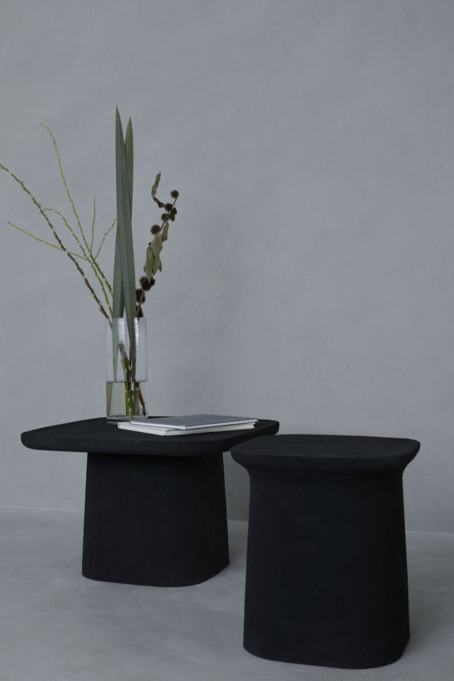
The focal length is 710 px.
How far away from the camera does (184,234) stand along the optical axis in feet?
9.34

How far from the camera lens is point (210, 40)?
2816 millimetres

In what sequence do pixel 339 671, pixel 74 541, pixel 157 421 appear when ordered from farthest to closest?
pixel 74 541 → pixel 157 421 → pixel 339 671

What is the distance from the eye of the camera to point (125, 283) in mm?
2184

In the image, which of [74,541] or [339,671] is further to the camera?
[74,541]

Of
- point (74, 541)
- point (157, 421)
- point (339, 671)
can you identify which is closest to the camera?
point (339, 671)

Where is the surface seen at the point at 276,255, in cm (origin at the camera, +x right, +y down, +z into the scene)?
(19, -32, 272)

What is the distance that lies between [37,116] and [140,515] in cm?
192

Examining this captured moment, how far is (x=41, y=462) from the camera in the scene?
9.99 ft

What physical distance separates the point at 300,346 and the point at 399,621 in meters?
1.36

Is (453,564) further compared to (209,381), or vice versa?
(209,381)

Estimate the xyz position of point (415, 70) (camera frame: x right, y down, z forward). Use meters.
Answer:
(0.68, -0.97, 2.55)

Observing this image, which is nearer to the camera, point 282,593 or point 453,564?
point 282,593

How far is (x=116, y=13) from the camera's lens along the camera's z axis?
9.73ft

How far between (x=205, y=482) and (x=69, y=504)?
3.84 feet

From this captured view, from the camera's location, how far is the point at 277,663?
144 centimetres

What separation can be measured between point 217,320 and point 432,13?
136 centimetres

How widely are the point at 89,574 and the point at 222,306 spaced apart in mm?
1161

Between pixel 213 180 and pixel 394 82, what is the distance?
0.76m

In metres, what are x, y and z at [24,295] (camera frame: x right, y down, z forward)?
(-0.88, -0.19, 3.08)

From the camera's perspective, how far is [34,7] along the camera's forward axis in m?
3.09

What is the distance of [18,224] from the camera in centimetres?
311

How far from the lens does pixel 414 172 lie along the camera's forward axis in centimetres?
255
